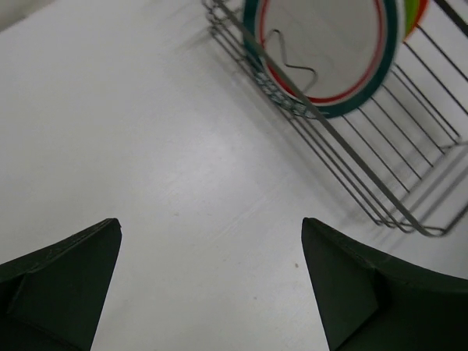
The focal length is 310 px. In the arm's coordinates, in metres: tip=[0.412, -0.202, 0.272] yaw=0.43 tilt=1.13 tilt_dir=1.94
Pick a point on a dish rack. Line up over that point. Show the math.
Dish rack: pixel (395, 152)
Spot straight below the gripper: (191, 249)
Gap right in the image ≈ 0.305 m
Gap up in the image ≈ 0.143 m
Image right, in the arm's axes = (cos(yaw), sin(yaw)) = (cos(0.43), sin(0.43)) = (0.909, 0.417)
Image up, in the arm's axes = (-sin(yaw), cos(yaw)) = (-0.417, 0.909)
Move = gap right × image right + gap up × image up = 0.305 × (0.909, 0.417) + 0.143 × (-0.417, 0.909) = (0.218, 0.257) m
New position = tip + move = (0.412, -0.202) + (0.218, 0.257) = (0.630, 0.055) m
Length of the move = √(0.218² + 0.257²) = 0.337 m
Lined up already (within 0.02 m)? 0.337 ≥ 0.02, so no
